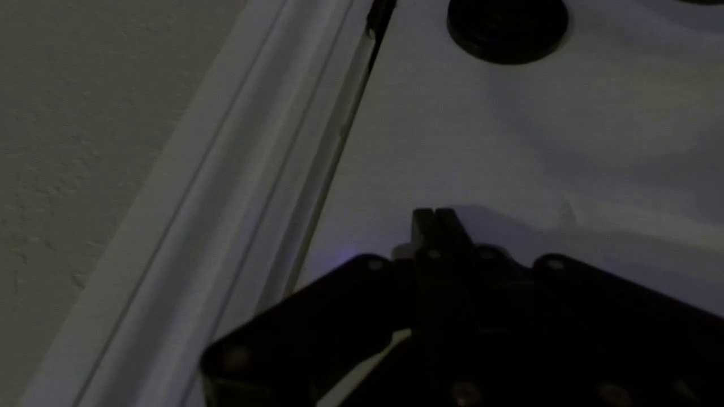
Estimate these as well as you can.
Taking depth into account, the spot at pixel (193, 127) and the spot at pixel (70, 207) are 0.069 metres apart.
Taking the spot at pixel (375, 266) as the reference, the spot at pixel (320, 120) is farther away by 0.071 metres.
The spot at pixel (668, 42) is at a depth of 0.211 metres.
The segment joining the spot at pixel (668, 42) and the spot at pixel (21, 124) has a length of 0.330 metres.
